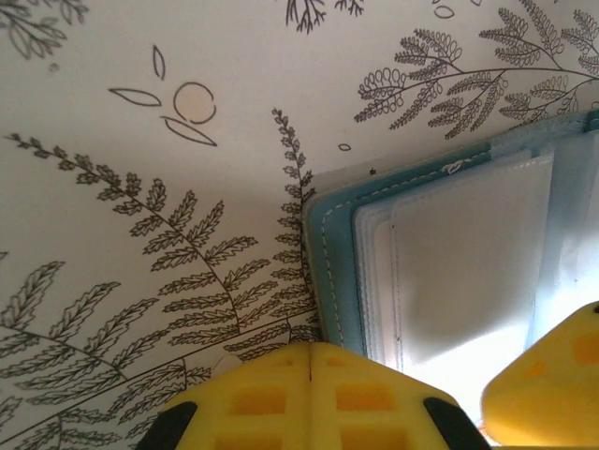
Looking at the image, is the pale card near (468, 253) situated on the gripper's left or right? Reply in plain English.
From what I can see, right.
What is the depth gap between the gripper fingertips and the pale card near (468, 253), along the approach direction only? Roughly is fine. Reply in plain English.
2 cm from the fingertips.
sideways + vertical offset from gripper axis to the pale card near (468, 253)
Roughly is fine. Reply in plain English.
You'd move 4 cm right and 2 cm up.
